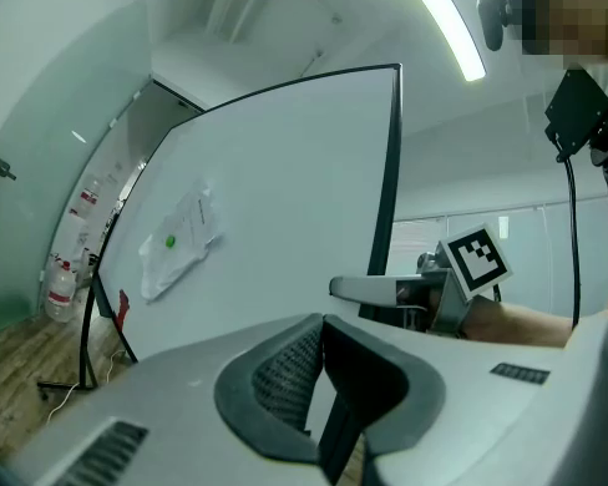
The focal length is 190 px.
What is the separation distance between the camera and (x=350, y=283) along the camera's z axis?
0.683 ft

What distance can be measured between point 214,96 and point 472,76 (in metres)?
2.377

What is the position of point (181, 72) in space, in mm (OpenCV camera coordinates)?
(-1289, -1641, 1273)

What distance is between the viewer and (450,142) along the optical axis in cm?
194.9

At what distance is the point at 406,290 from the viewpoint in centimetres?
17.9

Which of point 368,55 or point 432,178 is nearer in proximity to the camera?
point 368,55

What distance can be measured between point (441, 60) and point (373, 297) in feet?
8.643

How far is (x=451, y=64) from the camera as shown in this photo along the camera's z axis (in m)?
1.132

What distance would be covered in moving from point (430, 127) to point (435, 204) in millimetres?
1233

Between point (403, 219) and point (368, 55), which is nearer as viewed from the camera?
point (368, 55)

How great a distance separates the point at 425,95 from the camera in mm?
1661

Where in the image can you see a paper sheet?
(177, 242)

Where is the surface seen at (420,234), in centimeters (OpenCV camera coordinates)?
(149.8, -7.8, 216.2)

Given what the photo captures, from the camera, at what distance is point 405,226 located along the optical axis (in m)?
2.347

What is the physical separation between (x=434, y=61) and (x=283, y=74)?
1.834 meters

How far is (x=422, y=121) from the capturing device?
205.5 cm

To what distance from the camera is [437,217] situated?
6.623ft
